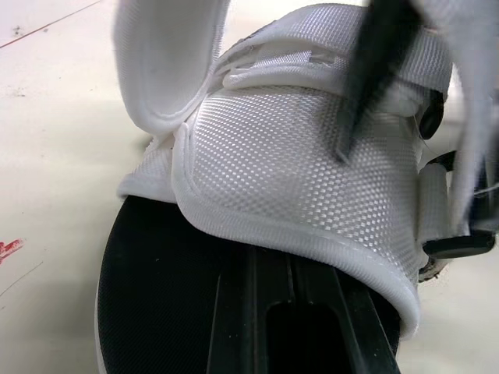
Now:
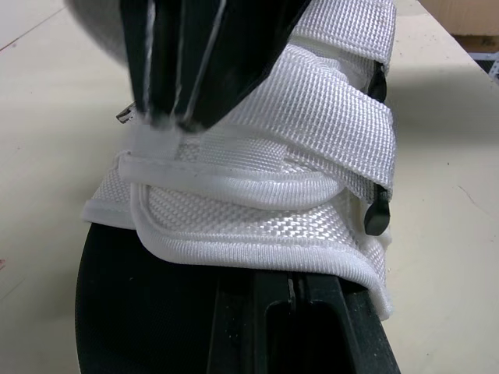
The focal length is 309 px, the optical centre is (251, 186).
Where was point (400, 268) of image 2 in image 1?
[423, 298]
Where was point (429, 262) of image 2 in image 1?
[451, 295]
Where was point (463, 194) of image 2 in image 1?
hidden
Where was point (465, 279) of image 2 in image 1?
[486, 315]
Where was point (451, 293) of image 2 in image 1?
[474, 328]
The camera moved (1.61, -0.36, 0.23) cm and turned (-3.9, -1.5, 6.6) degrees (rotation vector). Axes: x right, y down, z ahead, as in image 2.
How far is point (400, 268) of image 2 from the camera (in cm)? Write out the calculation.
In image 1: (423, 298)
Lens distortion: small
Without the rotation = (423, 298) rotated by (3.9, 1.5, -6.6) degrees = (441, 256)
Shift in x = 441 - 400 = 41 px
Pixels from centre = 441 - 251 = 190 px
Depth = (focal length · move right - pixels from centre · move ahead) / shift = (309 · 1.61 - 190 · 0.23) / 41 = (497.49 - 43.7) / 41 = 453.79 / 41 = 11.1 cm
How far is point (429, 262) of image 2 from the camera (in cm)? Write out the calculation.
In image 1: (451, 295)
Lens distortion: small
Without the rotation = (451, 295) rotated by (3.9, 1.5, -6.6) degrees = (469, 250)
Shift in x = 469 - 429 = 40 px
Pixels from centre = 469 - 251 = 218 px
Depth = (focal length · move right - pixels from centre · move ahead) / shift = (309 · 1.61 - 218 · 0.23) / 40 = (497.49 - 50.14) / 40 = 447.35 / 40 = 11.2 cm
